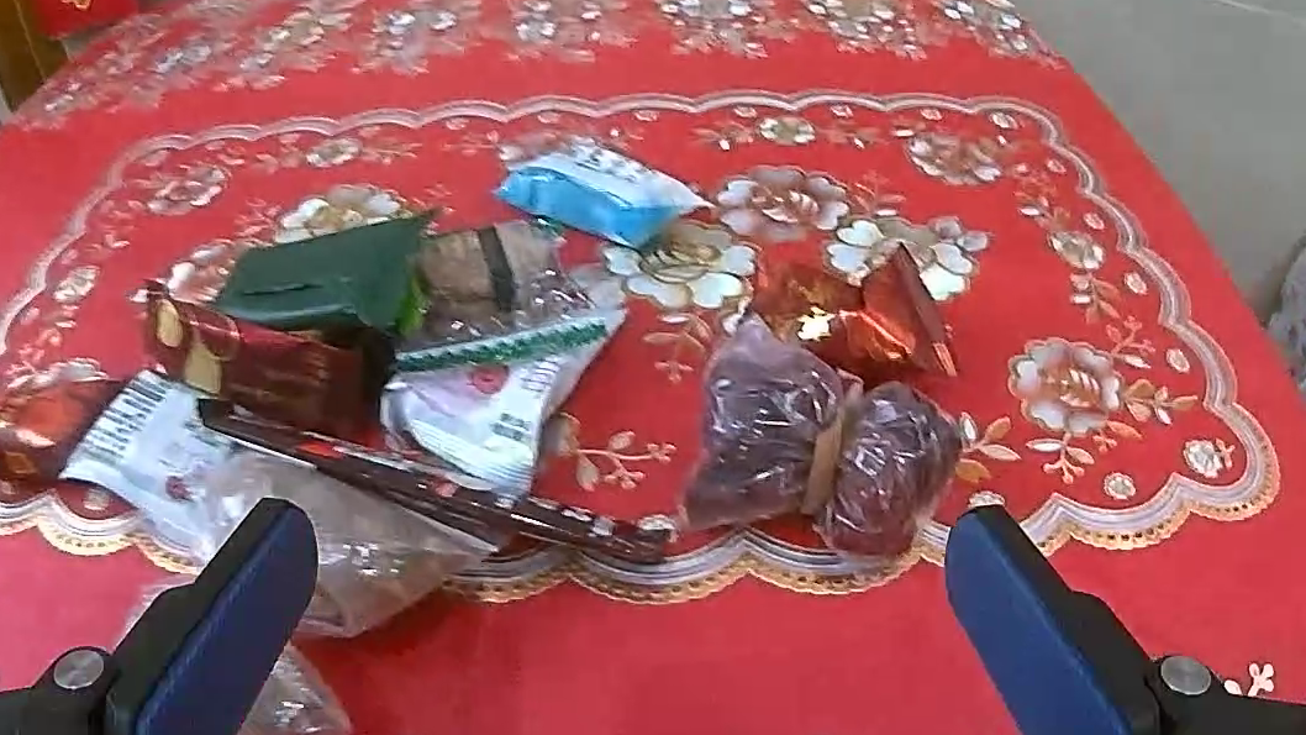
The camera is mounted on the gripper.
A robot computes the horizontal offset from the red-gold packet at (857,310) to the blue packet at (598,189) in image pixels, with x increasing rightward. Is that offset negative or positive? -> Negative
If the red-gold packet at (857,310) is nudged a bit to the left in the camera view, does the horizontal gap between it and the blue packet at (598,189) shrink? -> Yes
